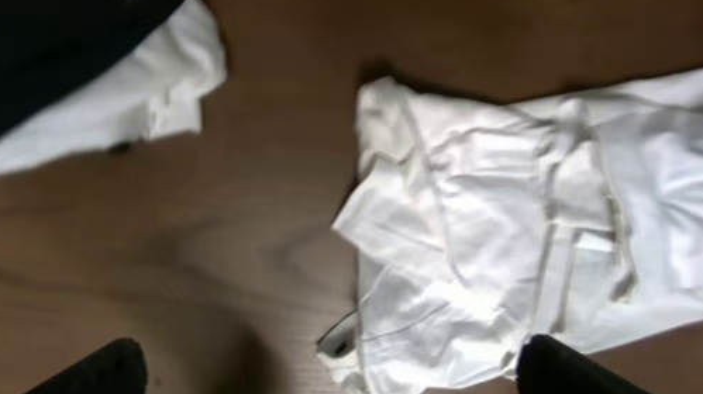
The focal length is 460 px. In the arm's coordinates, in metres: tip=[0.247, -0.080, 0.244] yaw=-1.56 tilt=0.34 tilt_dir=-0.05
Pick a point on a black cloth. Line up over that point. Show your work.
Black cloth: at (11, 21)
Going straight down, the gripper lands at: (323, 204)
Gap right in the image ~ -0.162 m
Gap up in the image ~ 0.106 m
Image right, in the arm's axes = (cos(yaw), sin(yaw)) = (cos(-1.56), sin(-1.56)) = (0.011, -1.000)
Image up, in the arm's axes = (-sin(yaw), cos(yaw)) = (1.000, 0.011)
Move = gap right * image right + gap up * image up = -0.162 * (0.011, -1.000) + 0.106 * (1.000, 0.011) = (0.104, 0.163) m
Target = tip + move = (0.247, -0.080) + (0.104, 0.163) = (0.351, 0.083) m
Distance to move = sqrt(0.104**2 + 0.163**2) = 0.193 m
Lined up already (within 0.02 m)? 0.193 >= 0.02, so no
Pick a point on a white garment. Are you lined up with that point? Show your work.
White garment: at (137, 103)
Going straight down, the gripper lands at: (323, 204)
Gap right in the image ~ -0.120 m
Gap up in the image ~ 0.070 m
Image right, in the arm's axes = (cos(yaw), sin(yaw)) = (cos(-1.56), sin(-1.56)) = (0.011, -1.000)
Image up, in the arm's axes = (-sin(yaw), cos(yaw)) = (1.000, 0.011)
Move = gap right * image right + gap up * image up = -0.120 * (0.011, -1.000) + 0.070 * (1.000, 0.011) = (0.069, 0.121) m
Target = tip + move = (0.247, -0.080) + (0.069, 0.121) = (0.316, 0.041) m
Distance to move = sqrt(0.069**2 + 0.121**2) = 0.139 m
Lined up (within 0.02 m)? 0.139 >= 0.02, so no
